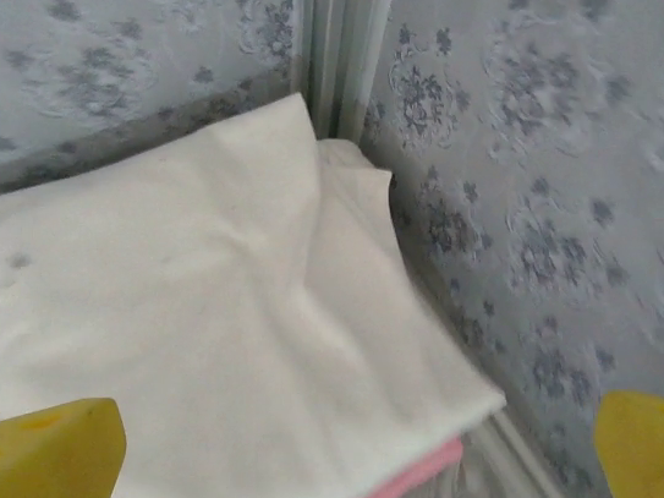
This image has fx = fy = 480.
(1) What distance separates the cream shirt @ (195, 348) from the camera? No need to be exact. Answer in a sentence.
Solution: The depth is 9 in.
(2) Given the surface at (439, 113) and the surface at (138, 394), return the one closer to the camera. Answer in a sentence.
Solution: Pretty sure it's the surface at (138, 394).
(3) I'm checking: the surface at (188, 171) further than 18 in from the camera?
Solution: no
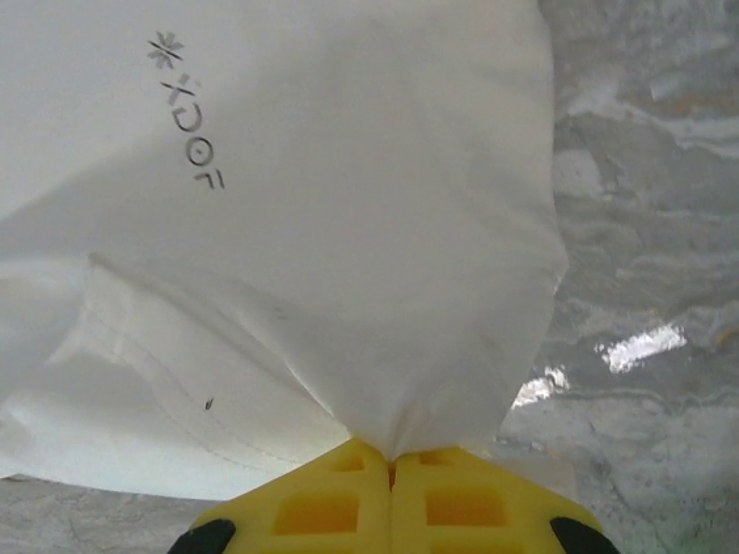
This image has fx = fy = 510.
(4) What distance separates the surface at (402, 218) from the camera? No need to be exact. Answer in a sentence.
Solution: The depth is 9 in.
(5) Given the cloth @ (358, 216) and the surface at (71, 231), return the one closer to the camera. Answer in a sentence.
Solution: Pretty sure it's the cloth @ (358, 216).
(6) I'm checking: the surface at (74, 63) further than 20 in from the camera?
Solution: no
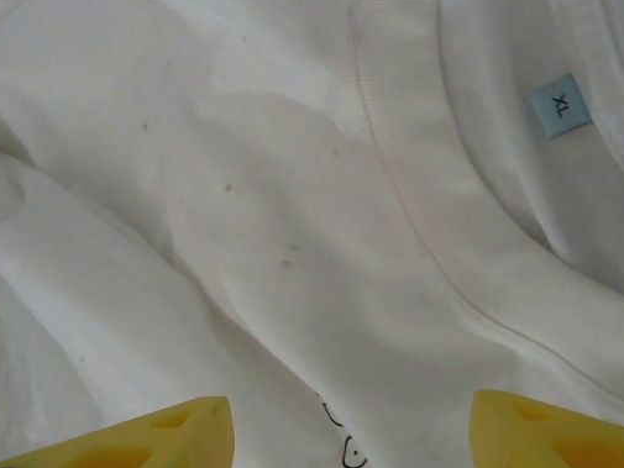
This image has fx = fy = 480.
(7) What distance separates the pale blue size tag @ (560, 106) from the camera? No need to be exact. Answer in a sentence.
Solution: The depth is 5 in.
(8) Given the surface at (442, 359) and the surface at (602, 414), return the one closer to the camera. Answer in a sentence.
Solution: Pretty sure it's the surface at (602, 414).
(9) I'm checking: the surface at (420, 84) further than 2.5 in from the camera?
Solution: yes
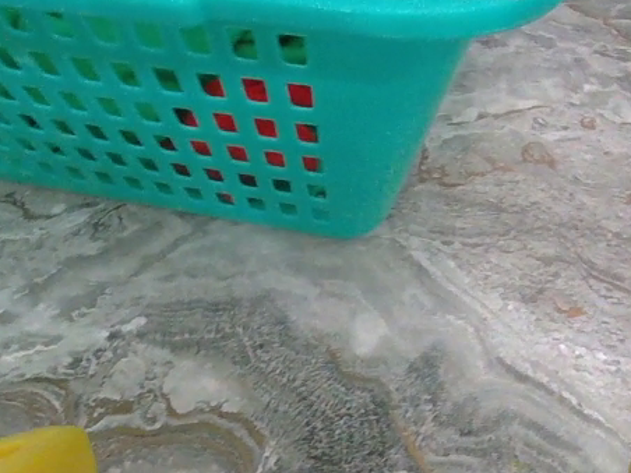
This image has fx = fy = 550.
(10) What distance separates the teal basket @ (180, 85) from the camera? No need to be exact. Answer in a sentence.
Solution: The depth is 5 in.
(11) Given the surface at (282, 59) and the surface at (196, 149), return the one closer to the camera. Answer in a sentence.
Solution: Pretty sure it's the surface at (282, 59).
(12) I'm checking: the surface at (76, 194) further than 5 in from the camera?
Solution: yes
